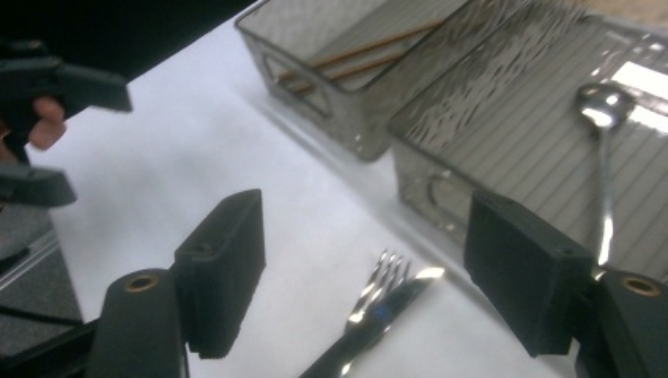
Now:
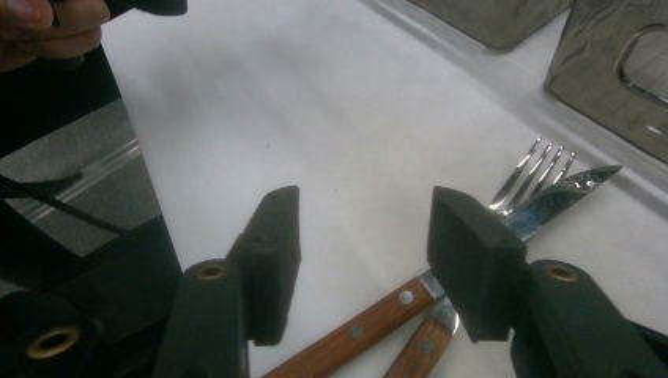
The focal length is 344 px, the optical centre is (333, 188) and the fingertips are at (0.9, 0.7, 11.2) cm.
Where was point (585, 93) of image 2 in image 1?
[422, 206]
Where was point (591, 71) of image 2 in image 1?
[418, 192]
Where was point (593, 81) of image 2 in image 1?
[422, 198]
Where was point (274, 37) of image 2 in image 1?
[188, 149]
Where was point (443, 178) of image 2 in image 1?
[322, 284]
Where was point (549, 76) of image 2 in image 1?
[400, 186]
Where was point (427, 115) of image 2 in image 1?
[311, 224]
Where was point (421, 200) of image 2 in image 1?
[307, 305]
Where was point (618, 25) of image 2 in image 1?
[417, 165]
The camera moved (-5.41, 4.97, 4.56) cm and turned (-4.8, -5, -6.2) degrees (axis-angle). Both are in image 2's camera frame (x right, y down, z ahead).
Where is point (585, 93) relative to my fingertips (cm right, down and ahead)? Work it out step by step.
Match in image 1: (422, 206)
Lens distortion: small
With the camera's turn undone = (422, 206) rotated by (4.8, 5, 6.2) degrees = (454, 189)
Shift in x = 454 - 585 = -131 px
Pixels from centre = 454 - 333 = 121 px
Depth = (focal length * move right - pixels from centre * move ahead) / shift = (344 * (-5.41) - 121 * 4.56) / (-131) = (-1861.04 - 551.76) / (-131) = -2412.8 / (-131) = 18.4 cm
Right of the camera: about 13.6 cm
Down from the camera: about -5.2 cm
Offset = (right, down, depth) - fingertips = (13.6, -5.2, 18.4) - (0.9, 0.7, 11.2) = (12.7, -5.9, 7.2) cm
Is that point where the fingertips would close? no
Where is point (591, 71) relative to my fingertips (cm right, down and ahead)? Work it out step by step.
Match in image 1: (418, 192)
Lens distortion: small
With the camera's turn undone = (418, 192) rotated by (4.8, 5, 6.2) degrees = (451, 174)
Shift in x = 451 - 591 = -140 px
Pixels from centre = 451 - 333 = 118 px
Depth = (focal length * move right - pixels from centre * move ahead) / shift = (344 * (-5.41) - 118 * 4.56) / (-140) = (-1861.04 - 538.08) / (-140) = -2399.12 / (-140) = 17.1 cm
Right of the camera: about 13.0 cm
Down from the camera: about -5.9 cm
Offset = (right, down, depth) - fingertips = (13.0, -5.9, 17.1) - (0.9, 0.7, 11.2) = (12.1, -6.6, 5.9) cm
Is that point where the fingertips would close? no
